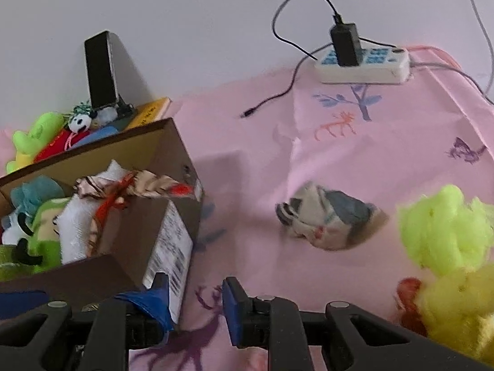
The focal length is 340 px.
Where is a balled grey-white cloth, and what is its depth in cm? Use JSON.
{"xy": [328, 217], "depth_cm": 25.5}
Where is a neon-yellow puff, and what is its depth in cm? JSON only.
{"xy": [443, 231], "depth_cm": 18.4}
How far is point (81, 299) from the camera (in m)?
0.249
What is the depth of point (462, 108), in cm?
34.7
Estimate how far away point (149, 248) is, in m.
0.266
